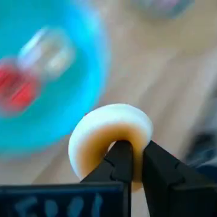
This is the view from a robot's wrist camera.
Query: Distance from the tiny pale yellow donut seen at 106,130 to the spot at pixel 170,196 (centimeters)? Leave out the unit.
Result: 4.7
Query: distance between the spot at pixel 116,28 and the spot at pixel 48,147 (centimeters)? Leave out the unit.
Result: 20.3
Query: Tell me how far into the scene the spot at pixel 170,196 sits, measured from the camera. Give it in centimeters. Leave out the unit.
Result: 5.9
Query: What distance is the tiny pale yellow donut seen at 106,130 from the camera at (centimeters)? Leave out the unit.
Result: 9.8
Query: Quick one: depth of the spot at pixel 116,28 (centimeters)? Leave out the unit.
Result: 30.4
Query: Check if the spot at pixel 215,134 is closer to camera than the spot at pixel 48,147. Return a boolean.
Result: False
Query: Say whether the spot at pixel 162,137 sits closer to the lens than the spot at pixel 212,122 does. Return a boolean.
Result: True
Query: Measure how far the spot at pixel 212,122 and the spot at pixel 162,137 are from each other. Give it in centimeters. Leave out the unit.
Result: 16.7
